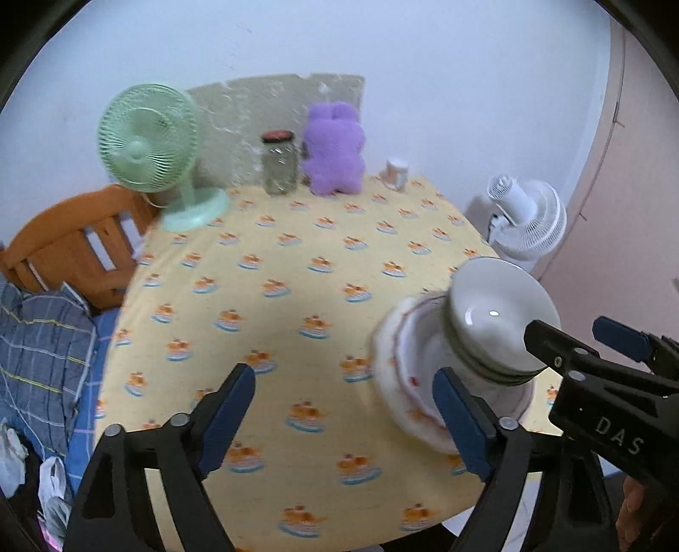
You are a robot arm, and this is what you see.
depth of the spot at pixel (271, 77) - 39.9 cm
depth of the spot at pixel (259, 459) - 21.8 cm
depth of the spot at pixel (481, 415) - 7.6 cm
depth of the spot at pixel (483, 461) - 6.1 cm
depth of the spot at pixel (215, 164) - 52.0 cm
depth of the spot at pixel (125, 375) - 24.8 cm
